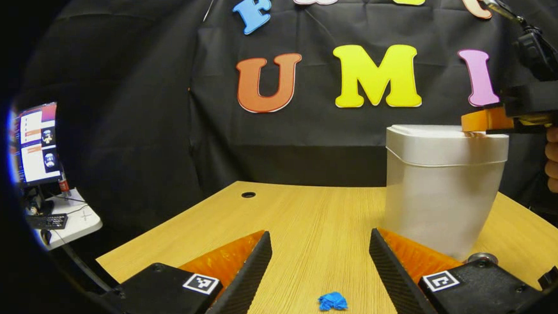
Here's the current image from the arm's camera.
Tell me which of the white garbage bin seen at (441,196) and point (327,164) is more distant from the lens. point (327,164)
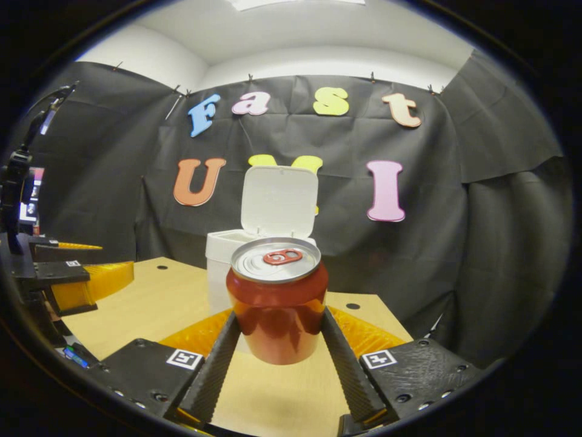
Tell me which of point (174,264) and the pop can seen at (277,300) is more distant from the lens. point (174,264)
